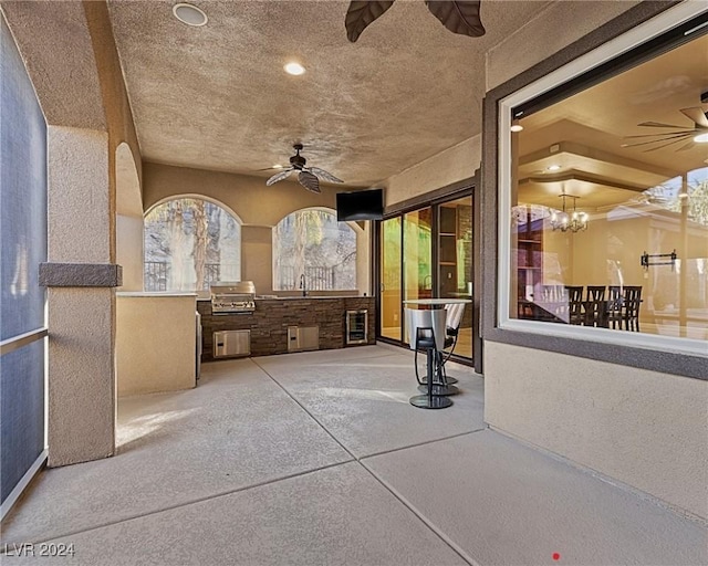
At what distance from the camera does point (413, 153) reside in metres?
5.46

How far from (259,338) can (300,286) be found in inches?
59.8

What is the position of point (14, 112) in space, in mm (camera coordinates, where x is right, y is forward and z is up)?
(-1886, 2076, 951)

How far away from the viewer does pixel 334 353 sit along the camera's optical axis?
6.23 m

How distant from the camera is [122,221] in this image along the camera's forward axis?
5.55m

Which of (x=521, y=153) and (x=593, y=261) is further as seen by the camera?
(x=593, y=261)

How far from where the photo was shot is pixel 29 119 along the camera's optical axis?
2.26 metres

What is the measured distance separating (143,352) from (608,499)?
4159mm

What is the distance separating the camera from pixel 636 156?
4.94 meters

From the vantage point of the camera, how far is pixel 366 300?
6.96m

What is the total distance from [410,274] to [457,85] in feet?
11.3

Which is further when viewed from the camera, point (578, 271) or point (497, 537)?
point (578, 271)

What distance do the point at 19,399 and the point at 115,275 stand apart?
86cm

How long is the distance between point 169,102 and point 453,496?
4.27 meters

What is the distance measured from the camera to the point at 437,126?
4488 mm

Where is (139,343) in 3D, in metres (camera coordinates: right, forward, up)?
(-2.29, 4.00, -0.65)

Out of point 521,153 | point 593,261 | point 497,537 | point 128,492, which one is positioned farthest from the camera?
point 593,261

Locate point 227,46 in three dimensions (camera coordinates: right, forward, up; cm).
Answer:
(-100, 293, 186)

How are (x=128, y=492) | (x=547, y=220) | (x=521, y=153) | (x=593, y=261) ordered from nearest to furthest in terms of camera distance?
(x=128, y=492)
(x=521, y=153)
(x=547, y=220)
(x=593, y=261)

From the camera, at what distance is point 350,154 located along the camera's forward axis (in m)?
5.46

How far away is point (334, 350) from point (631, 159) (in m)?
5.15

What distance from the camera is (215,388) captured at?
4148mm

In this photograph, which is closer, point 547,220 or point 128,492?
point 128,492
